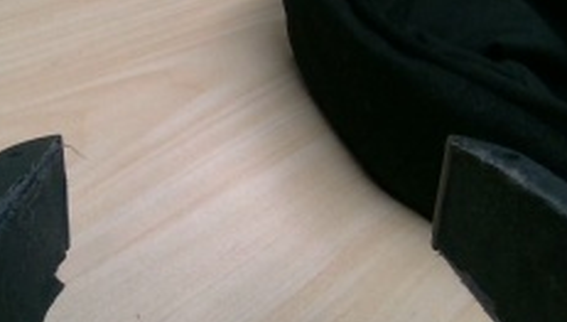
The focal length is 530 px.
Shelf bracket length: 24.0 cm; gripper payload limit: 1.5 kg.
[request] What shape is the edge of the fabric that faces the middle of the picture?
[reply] It is a smooth, outward-bulging curve.
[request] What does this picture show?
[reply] A piece of black fabric lies on a light wood-grain surface, with two dark gripper fingers at the lower left and right edges.
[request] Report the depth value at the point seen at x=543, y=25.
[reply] Roughly 22.9 centimeters.
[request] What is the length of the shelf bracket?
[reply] 24.0 cm
